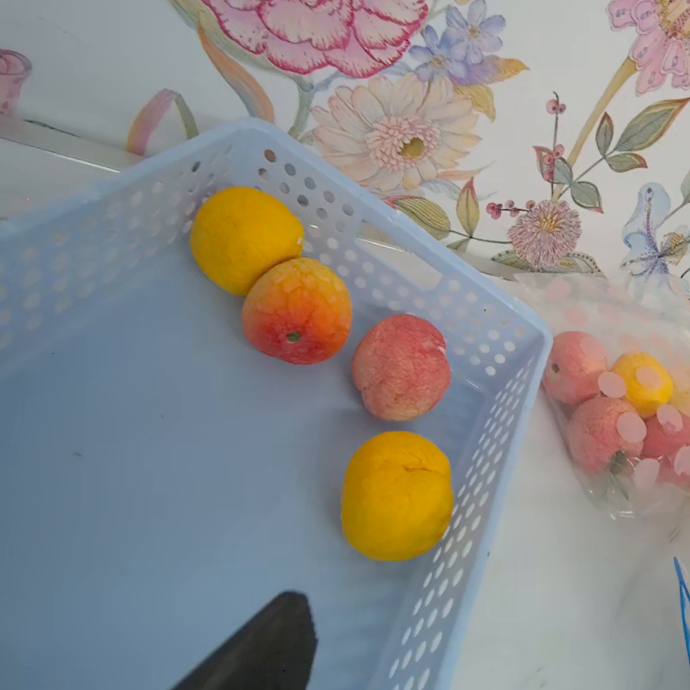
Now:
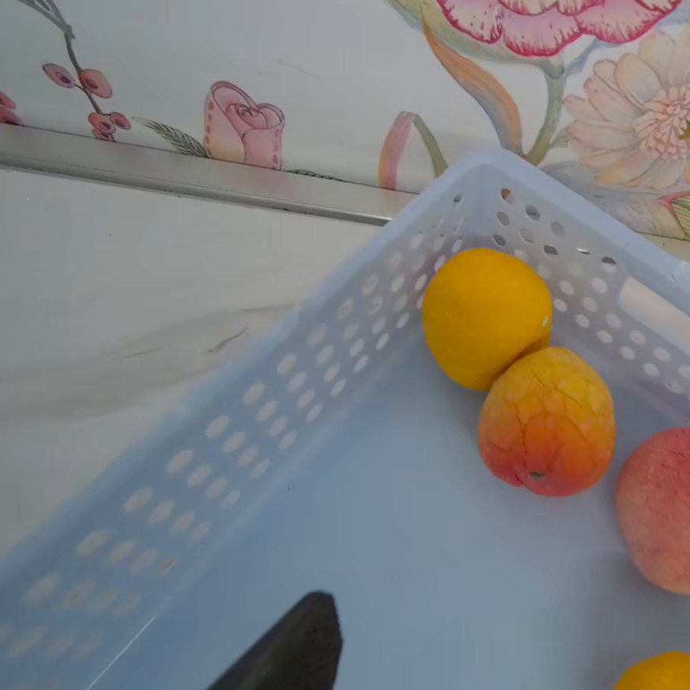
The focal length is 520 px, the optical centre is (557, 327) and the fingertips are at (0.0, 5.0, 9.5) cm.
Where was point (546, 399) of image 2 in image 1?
[304, 279]
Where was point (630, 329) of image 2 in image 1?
[363, 261]
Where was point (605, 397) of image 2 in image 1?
[345, 287]
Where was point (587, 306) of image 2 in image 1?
[330, 245]
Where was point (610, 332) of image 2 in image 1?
[347, 265]
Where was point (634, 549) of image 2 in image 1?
[364, 392]
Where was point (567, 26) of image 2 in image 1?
[317, 57]
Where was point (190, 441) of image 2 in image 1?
out of view
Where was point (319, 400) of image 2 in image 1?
[90, 281]
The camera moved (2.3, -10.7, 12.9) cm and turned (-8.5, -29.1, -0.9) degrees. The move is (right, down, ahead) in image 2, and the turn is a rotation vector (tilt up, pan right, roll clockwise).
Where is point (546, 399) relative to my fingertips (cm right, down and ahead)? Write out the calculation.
Same point in image 1: (304, 279)
Lens distortion: small
Without the rotation = (304, 279) rotated by (8.5, 29.1, 0.9) degrees = (585, 205)
Disparity in y = 205 − 399 = -194 px
Pixels from centre = 205 − 327 = -122 px
Depth = (focal length × move down − pixels from centre × move ahead) ÷ disparity = (520 × (-10.7) − (-122) × 12.9) ÷ (-194) = (-5564 − (-1573.8)) ÷ (-194) = -3990.2 ÷ (-194) = 20.6 cm
Right of the camera ≈ -0.4 cm
Down from the camera ≈ 2.7 cm
From the fingertips = (right, down, depth) − fingertips = (-0.4, 2.7, 20.6) − (0.0, 5.0, 9.5) = (-0.4, -2.3, 11.1) cm
Between the fingers? no
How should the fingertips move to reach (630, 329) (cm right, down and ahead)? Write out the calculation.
Same point in image 1: (363, 261)
Lens distortion: small
Without the rotation = (363, 261) rotated by (8.5, 29.1, 0.9) degrees = (637, 184)
Disparity in y = 184 − 329 = -145 px
Pixels from centre = 184 − 327 = -143 px
Depth = (focal length × move down − pixels from centre × move ahead) ÷ disparity = (520 × (-10.7) − (-143) × 12.9) ÷ (-145) = (-5564 − (-1844.7)) ÷ (-145) = -3719.3 ÷ (-145) = 25.7 cm
Right of the camera = (x − centre x) × depth ÷ focal length = (630 − 557) × 25.7 ÷ 520 = 3.6 cm
Down from the camera = (y − centre y) × depth ÷ focal length = (329 − 327) × 25.7 ÷ 520 = 0.1 cm
From the fingertips = (right, down, depth) − fingertips = (3.6, 0.1, 25.7) − (0.0, 5.0, 9.5) = (3.6, -4.9, 16.2) cm
Between the fingers? no
